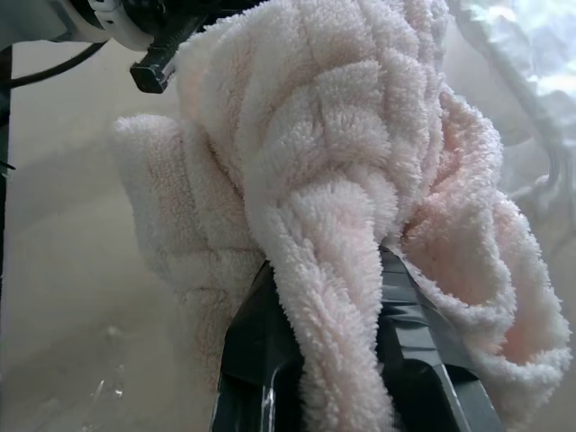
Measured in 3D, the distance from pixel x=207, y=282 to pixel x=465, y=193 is 6.5 centimetres.
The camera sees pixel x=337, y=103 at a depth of 6.6 centimetres.
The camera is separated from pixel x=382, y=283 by 6.3 centimetres.
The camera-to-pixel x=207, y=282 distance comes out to 8.7 centimetres.
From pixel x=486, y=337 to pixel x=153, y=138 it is 8.9 centimetres.
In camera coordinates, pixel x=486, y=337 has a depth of 7.6 centimetres.
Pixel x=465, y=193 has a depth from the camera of 8.2 centimetres.
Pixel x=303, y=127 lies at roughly 6.5 centimetres from the camera.
